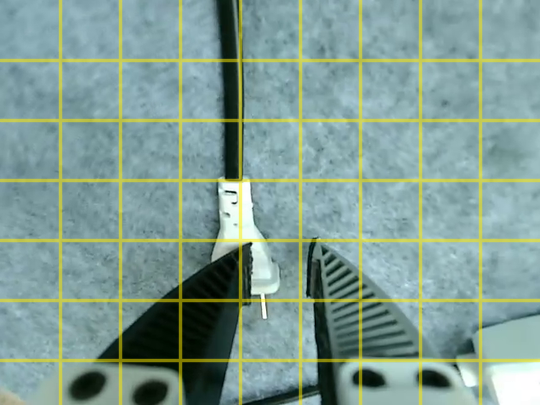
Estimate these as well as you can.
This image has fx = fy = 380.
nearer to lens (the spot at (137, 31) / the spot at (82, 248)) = spot at (137, 31)
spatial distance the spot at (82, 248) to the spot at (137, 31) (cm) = 7.8
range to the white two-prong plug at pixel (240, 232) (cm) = 12.3
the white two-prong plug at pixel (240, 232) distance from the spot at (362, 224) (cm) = 3.9
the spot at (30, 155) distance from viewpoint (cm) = 11.9
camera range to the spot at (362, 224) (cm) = 11.9
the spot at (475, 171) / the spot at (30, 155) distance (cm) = 13.1
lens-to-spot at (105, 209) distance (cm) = 12.7
